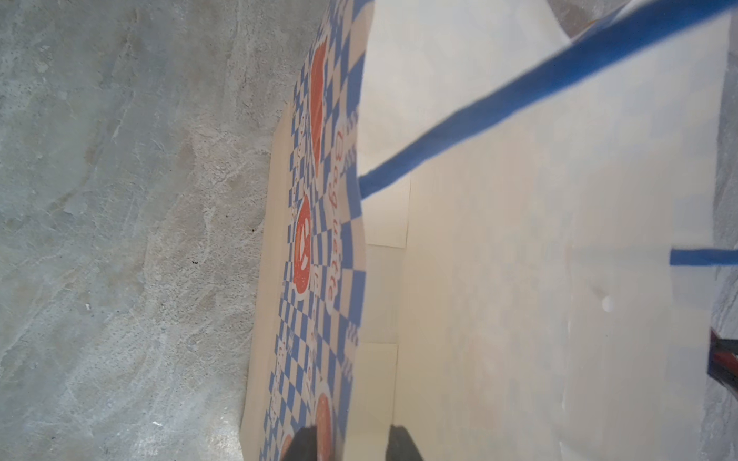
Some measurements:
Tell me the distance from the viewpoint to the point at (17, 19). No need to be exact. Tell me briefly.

Maybe 272 mm.

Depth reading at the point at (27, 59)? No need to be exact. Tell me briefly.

273 mm.

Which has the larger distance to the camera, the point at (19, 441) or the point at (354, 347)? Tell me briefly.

The point at (19, 441) is the farther one.

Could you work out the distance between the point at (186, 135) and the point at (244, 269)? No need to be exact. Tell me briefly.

Somewhere around 124 mm.

